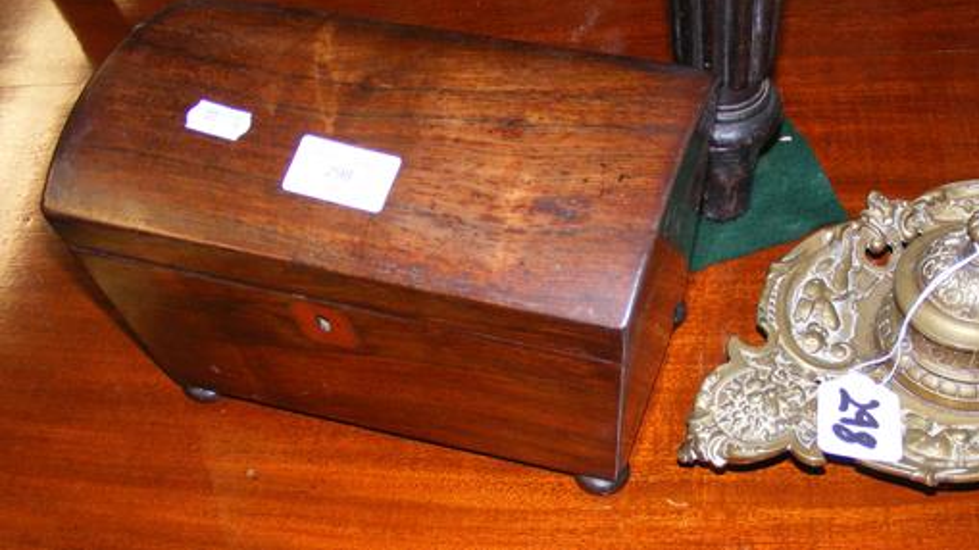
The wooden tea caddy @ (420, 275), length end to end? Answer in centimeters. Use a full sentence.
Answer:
In real life, the wooden tea caddy @ (420, 275) is about 22.1 cm long.
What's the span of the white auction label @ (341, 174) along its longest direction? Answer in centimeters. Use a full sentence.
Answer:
Taking its longest dimension, the white auction label @ (341, 174) measures about 3.6 cm.
